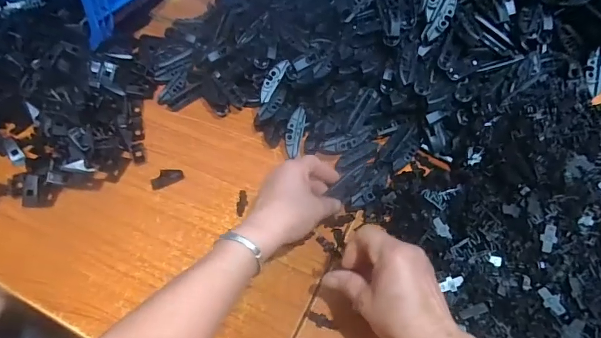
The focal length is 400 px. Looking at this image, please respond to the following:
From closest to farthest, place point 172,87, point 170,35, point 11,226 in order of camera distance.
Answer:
point 11,226, point 172,87, point 170,35

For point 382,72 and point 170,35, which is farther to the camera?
point 170,35

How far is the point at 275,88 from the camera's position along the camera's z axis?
564mm

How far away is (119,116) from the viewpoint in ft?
1.968

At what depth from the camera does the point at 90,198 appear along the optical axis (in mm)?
515

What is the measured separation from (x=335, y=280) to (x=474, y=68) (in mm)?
349

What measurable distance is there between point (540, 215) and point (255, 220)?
0.892 ft

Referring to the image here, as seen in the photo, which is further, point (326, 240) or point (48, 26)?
point (48, 26)

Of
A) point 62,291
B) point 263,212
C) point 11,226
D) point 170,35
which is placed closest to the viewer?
point 263,212

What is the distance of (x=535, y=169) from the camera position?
0.410 metres

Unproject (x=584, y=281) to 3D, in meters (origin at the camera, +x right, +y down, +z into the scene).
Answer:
(0.270, 0.107, 0.384)

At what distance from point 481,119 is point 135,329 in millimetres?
430

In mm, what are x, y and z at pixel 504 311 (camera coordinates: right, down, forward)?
(193, 135, 381)

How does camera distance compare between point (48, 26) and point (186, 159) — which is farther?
point (48, 26)

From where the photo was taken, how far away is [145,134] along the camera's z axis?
1.915 feet

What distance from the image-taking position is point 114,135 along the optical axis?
573 mm

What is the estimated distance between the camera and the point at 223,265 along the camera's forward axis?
0.326 metres

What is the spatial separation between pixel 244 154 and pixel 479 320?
0.347 m

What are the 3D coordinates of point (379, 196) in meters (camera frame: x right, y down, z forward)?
(0.096, 0.034, 0.492)

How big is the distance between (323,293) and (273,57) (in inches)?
13.03

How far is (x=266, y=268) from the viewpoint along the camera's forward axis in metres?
0.450

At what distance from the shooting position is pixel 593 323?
0.367 metres

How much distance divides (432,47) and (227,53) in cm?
30.4
